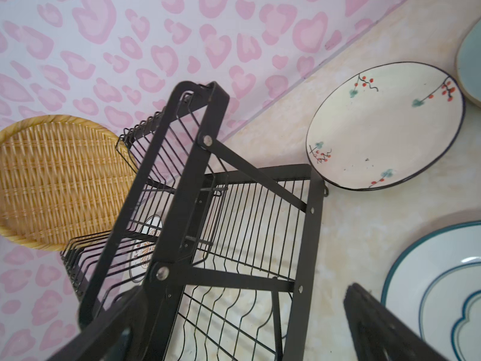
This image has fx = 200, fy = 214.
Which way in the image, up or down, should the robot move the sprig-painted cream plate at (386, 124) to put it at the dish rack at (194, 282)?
down

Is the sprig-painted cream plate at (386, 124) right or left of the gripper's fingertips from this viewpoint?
right

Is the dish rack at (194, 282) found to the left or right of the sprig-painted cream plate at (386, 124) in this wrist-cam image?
left

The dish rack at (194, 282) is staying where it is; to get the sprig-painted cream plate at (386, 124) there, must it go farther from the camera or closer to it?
closer

